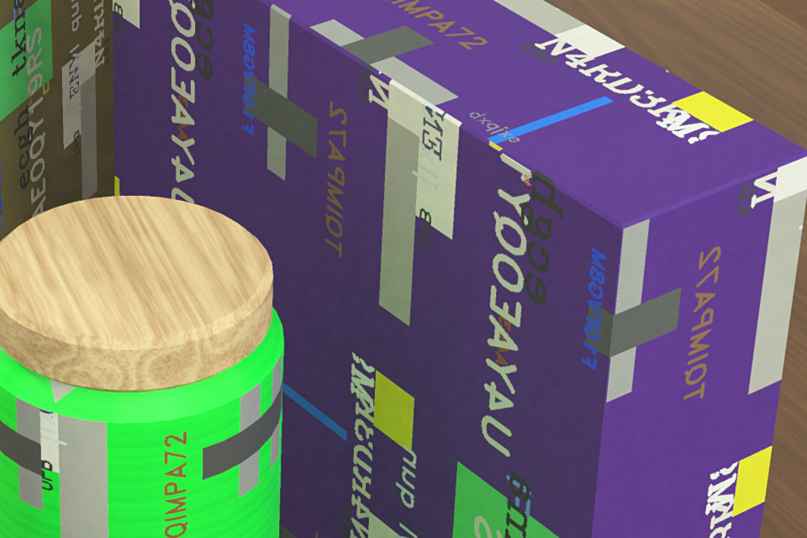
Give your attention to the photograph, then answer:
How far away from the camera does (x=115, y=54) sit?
2.577 ft

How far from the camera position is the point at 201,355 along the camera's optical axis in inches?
24.97

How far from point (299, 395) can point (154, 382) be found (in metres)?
0.133

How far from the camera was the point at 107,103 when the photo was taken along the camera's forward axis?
0.939m

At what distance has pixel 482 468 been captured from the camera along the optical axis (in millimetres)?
702

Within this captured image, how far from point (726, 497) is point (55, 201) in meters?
0.303

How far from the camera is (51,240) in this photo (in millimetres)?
661

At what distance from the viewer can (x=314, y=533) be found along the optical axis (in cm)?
77.9

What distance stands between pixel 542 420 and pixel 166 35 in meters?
0.164

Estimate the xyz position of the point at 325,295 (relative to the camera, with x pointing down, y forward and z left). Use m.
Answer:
(0.007, 0.736, 0.020)

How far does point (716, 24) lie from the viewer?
1.095m

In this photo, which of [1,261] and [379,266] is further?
[379,266]

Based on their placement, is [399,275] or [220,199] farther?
[220,199]

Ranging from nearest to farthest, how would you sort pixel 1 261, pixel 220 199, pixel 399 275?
pixel 1 261, pixel 399 275, pixel 220 199

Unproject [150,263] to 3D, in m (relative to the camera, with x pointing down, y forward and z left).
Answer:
(-0.001, 0.655, 0.059)

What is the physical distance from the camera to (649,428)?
0.669 metres

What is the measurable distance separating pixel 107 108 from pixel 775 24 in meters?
0.295

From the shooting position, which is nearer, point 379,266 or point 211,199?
point 379,266

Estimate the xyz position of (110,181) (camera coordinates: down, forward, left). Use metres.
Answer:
(-0.030, 0.957, 0.100)

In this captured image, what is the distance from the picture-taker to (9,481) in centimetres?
65.7

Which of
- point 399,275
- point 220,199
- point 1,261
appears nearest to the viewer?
point 1,261

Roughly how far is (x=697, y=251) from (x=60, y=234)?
15.0cm
